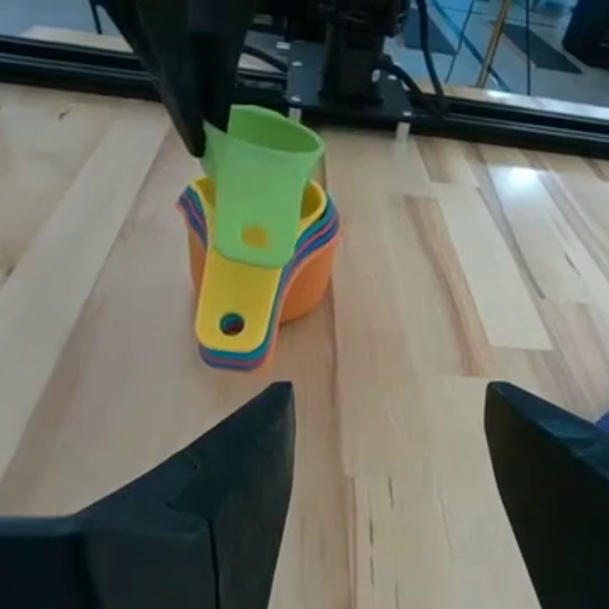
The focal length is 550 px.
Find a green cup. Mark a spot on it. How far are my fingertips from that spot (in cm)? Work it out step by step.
Where the fingertips would meet: at (399, 402), depth ≈ 10.9 cm
Green cup: at (261, 158), depth ≈ 23.7 cm
Forward = object depth - fingertip depth = 23.7 - 10.9 = 12.8 cm
Right of the fingertips ≈ -4.7 cm
Down from the fingertips ≈ -8.4 cm
Straight-line distance = √(forward² + right² + down²) = √(12.8² + (-4.7)² + (-8.4)²) = 16.0 cm
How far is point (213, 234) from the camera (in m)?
0.248
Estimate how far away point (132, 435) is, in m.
0.244
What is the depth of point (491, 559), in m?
0.226
